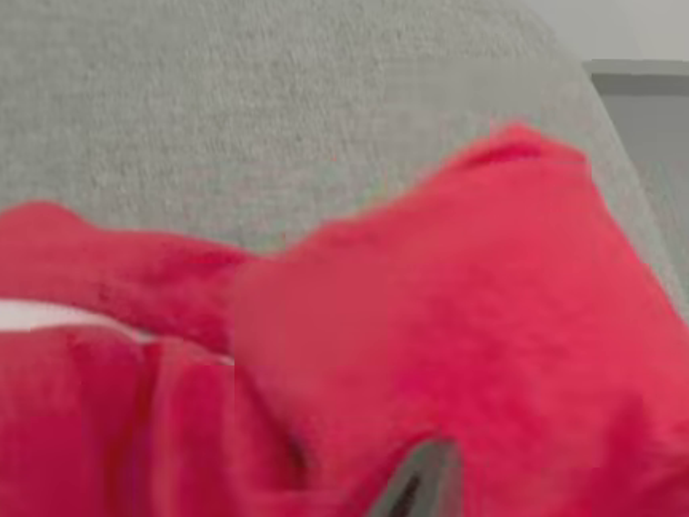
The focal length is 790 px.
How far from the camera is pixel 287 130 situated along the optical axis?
11.84 inches

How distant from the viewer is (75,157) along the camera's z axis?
28.3cm

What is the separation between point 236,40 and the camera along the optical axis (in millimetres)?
321

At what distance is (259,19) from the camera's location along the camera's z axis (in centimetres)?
31.7

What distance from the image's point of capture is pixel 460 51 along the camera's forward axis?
0.303m

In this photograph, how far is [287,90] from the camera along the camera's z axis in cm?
31.3

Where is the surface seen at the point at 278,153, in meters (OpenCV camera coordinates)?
(-0.021, -0.035, 0.293)

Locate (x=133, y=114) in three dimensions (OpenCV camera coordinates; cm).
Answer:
(-6.7, -4.7, 29.8)

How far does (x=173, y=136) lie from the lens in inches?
11.54

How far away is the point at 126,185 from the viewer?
27.8cm

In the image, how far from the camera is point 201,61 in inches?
12.53

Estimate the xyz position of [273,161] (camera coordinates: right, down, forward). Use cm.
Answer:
(-2.2, -3.2, 29.1)
